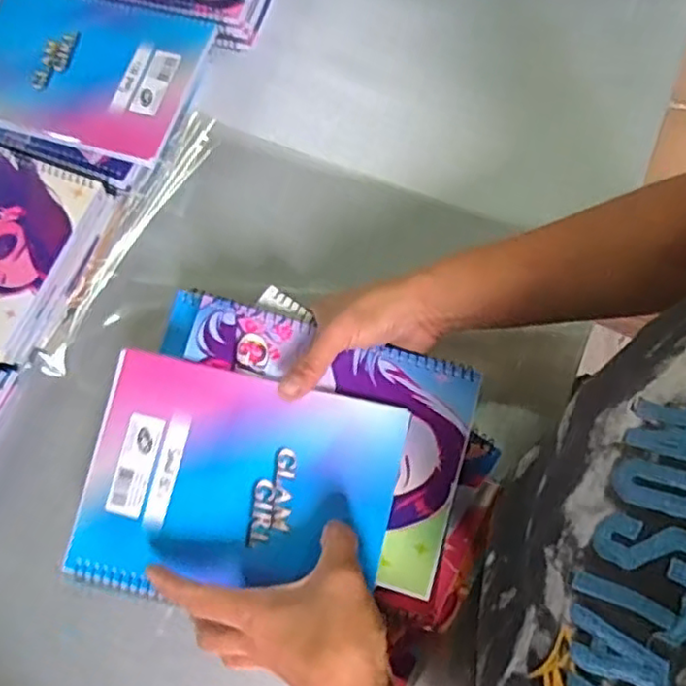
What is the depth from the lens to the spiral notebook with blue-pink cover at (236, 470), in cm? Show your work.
Opposite edges: (90, 462), (387, 527)
Actual span parallel to the image plane ~ 19.6 cm
Apparent span = sqrt((387 - 90)**2 + (527 - 462)**2) = 304 px
Focal length ~ 650 px
Depth = focal length * actual span / apparent span = 650 * 19.6 / 304 = 41.9 cm
